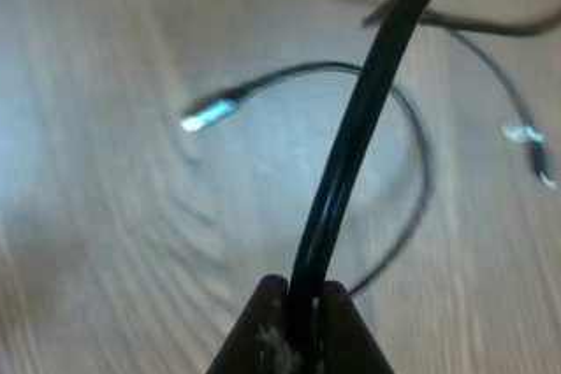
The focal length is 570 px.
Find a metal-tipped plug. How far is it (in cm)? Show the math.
Position in the image: (217, 104)
Edge pixels: (180, 124), (244, 91)
Apparent size = sqrt((244 - 180)^2 + (124 - 91)^2) = 72 px
Actual size: about 4.3 cm
Depth = focal length * actual size / apparent size = 570 * 4.3 / 72 = 34.0 cm
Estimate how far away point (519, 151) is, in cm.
38.8
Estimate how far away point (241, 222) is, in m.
0.36
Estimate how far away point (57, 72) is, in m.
0.33
